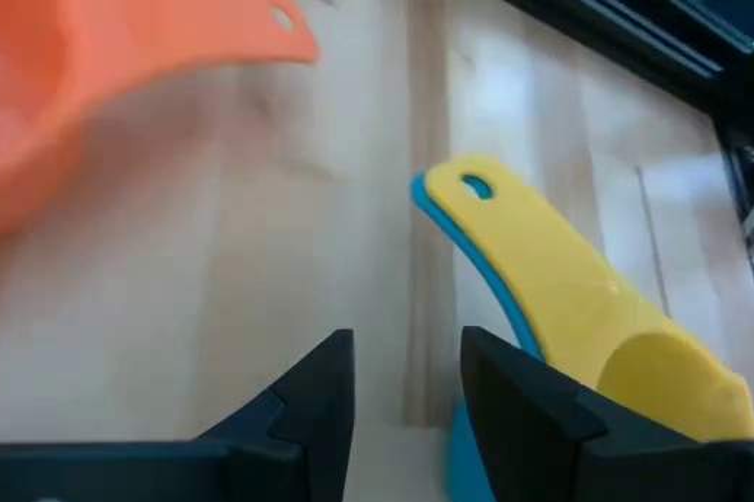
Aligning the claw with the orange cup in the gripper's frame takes 10.3 cm to the left and 6.3 cm up.
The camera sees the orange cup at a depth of 12.2 cm.
